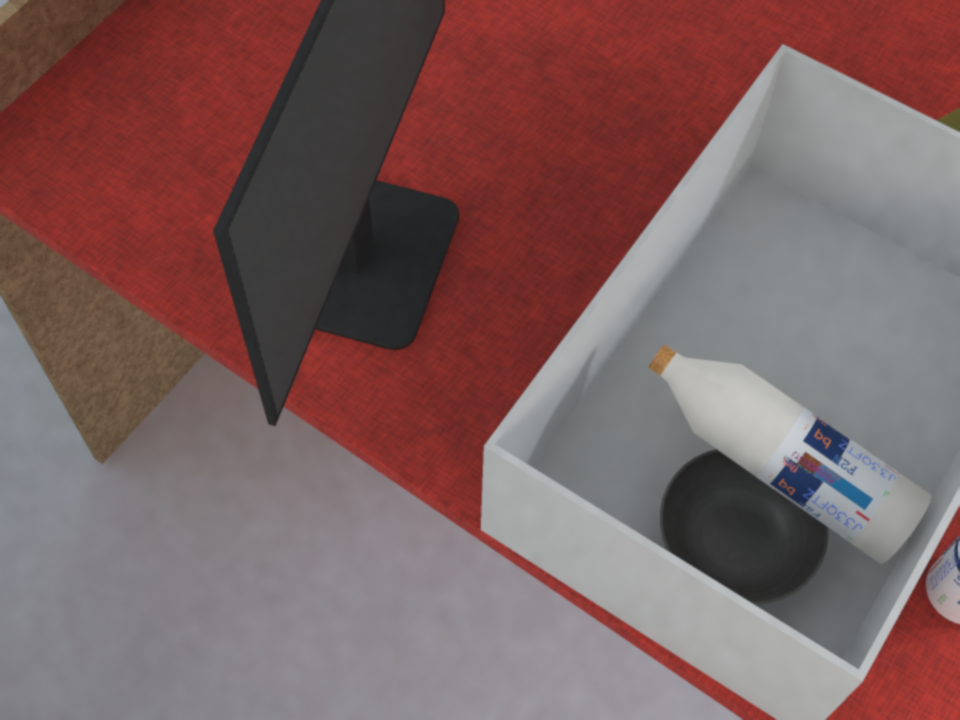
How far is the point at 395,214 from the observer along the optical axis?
5.510 feet

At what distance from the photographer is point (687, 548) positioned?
4.845 feet

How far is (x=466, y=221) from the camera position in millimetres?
1688

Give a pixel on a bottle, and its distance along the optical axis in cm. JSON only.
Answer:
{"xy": [795, 452], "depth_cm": 139.2}

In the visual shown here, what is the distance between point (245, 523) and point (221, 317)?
917mm

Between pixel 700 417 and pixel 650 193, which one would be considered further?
pixel 650 193

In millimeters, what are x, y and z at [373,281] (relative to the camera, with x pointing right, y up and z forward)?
(-127, 93, 1634)

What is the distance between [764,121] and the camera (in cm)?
164.8

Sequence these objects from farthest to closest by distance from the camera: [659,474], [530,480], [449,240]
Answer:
[449,240] → [659,474] → [530,480]

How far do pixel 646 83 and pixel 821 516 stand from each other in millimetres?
662

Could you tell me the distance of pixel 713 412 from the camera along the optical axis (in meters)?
1.408

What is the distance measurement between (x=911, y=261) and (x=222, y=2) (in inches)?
37.78

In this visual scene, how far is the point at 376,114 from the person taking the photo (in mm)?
1480

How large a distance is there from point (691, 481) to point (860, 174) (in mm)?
432

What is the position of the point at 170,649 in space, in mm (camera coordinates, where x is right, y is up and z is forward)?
(-530, -496, 2352)

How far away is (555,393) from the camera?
142.6 centimetres

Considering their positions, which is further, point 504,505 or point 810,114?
point 810,114

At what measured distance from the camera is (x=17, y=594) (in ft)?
7.856
